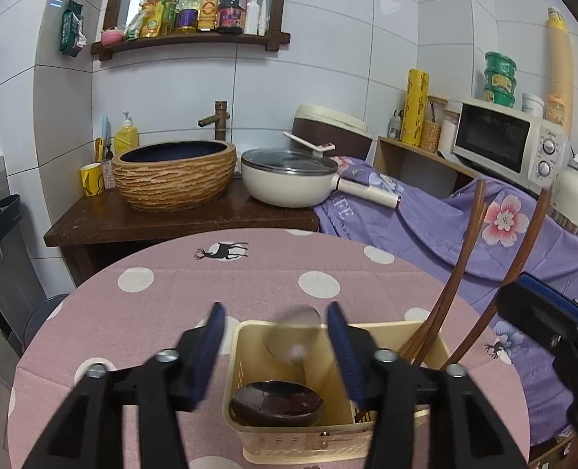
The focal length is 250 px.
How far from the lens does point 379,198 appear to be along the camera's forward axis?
637 millimetres

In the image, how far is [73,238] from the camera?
1.566 feet

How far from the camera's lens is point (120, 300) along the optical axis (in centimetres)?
32.4

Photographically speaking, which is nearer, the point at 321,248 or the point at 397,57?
the point at 321,248

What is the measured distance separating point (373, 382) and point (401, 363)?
0.01 m

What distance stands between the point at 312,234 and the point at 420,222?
34.4 cm

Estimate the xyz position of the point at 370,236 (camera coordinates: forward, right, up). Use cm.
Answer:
(67.5, 22.8, -0.3)

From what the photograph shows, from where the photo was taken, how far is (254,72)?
2.712 feet

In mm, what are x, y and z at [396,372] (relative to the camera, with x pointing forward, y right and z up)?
(66, 35, -43)

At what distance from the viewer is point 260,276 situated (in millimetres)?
426

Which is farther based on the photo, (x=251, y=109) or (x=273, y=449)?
(x=251, y=109)

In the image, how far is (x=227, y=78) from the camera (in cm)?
80.9

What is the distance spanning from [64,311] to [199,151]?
27.09 inches

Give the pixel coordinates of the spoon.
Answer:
(293, 342)

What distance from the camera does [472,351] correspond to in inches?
11.58

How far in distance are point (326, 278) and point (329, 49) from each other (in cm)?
96.0

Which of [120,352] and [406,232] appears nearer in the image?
[120,352]

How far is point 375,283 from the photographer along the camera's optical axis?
0.44m
